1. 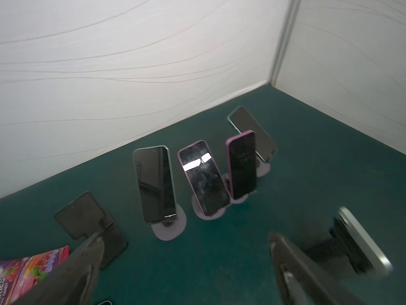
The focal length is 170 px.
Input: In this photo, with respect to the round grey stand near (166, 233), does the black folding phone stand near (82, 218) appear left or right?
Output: left
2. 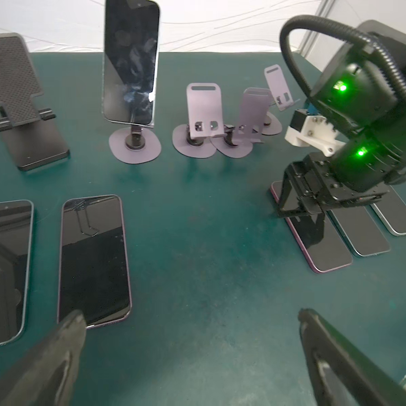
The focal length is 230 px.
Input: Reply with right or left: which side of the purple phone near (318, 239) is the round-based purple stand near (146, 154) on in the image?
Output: left
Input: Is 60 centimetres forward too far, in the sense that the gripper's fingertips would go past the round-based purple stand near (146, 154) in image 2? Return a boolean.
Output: True
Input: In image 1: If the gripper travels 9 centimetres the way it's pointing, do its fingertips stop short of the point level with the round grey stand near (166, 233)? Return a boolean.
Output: True
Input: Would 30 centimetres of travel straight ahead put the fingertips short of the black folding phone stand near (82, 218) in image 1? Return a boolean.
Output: False
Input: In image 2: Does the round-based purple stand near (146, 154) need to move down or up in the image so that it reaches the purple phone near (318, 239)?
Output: down
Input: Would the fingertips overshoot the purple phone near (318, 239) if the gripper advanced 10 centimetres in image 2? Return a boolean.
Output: False
